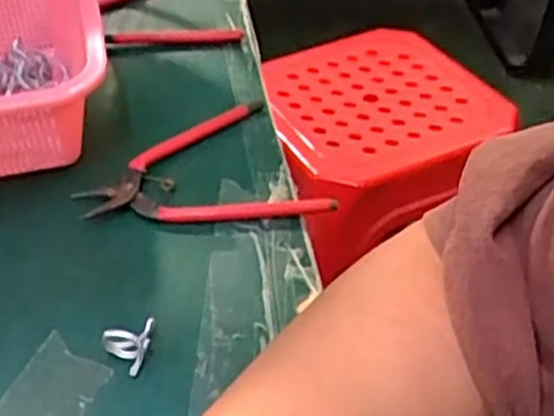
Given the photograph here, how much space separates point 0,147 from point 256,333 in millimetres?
189

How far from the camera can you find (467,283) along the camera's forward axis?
0.302 metres

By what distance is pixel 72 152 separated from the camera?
45.5 centimetres

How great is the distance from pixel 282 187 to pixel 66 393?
0.183 meters

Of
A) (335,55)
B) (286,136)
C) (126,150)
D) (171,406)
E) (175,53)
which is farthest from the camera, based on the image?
(335,55)

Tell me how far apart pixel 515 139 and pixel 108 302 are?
214mm

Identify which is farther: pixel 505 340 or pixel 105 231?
pixel 105 231

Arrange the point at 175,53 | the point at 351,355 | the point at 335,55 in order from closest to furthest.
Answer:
the point at 351,355 → the point at 175,53 → the point at 335,55

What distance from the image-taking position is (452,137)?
0.942 m

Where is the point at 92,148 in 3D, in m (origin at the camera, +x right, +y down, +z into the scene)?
(-0.120, -0.039, 0.479)

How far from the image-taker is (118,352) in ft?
1.171

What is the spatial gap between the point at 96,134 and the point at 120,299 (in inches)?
5.44

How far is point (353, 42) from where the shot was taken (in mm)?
1071

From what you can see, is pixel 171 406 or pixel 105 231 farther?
pixel 105 231

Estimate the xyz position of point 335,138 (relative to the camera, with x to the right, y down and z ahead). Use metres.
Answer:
(0.067, -0.081, 0.924)

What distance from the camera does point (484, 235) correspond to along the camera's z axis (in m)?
0.302

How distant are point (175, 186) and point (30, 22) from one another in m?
0.181

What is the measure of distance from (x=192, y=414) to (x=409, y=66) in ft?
2.564

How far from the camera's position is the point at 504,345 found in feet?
0.979

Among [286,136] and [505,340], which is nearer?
[505,340]

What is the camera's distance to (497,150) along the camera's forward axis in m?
0.330

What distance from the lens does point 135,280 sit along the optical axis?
1.330 feet

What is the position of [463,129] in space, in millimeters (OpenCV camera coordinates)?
(222, -91, 953)
